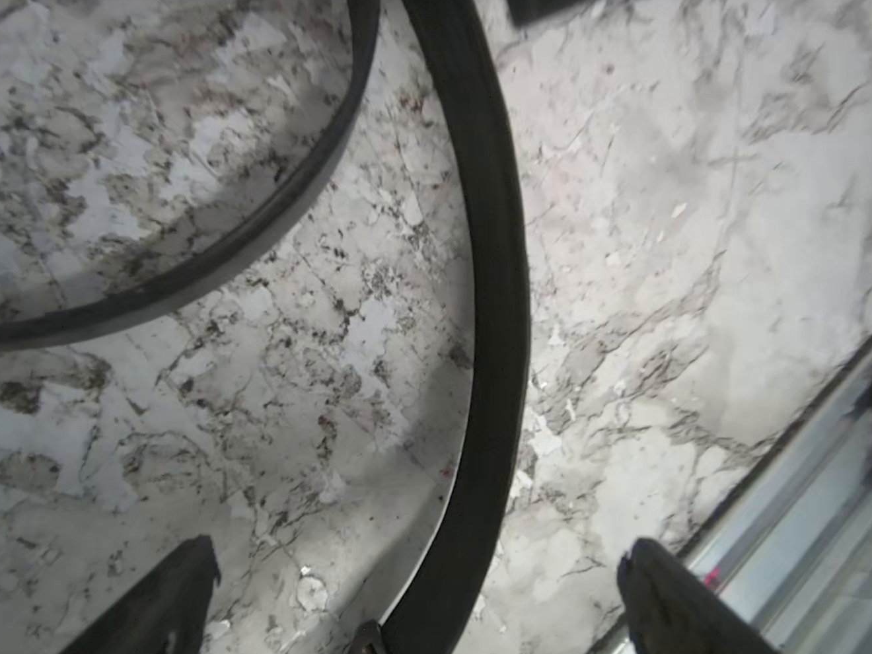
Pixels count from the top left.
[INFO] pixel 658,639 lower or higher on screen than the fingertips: Lower.
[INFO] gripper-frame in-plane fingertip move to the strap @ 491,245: 28 mm to the right; 37 mm up.
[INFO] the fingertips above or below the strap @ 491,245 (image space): Below.
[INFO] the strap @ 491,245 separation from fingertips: 95 mm.
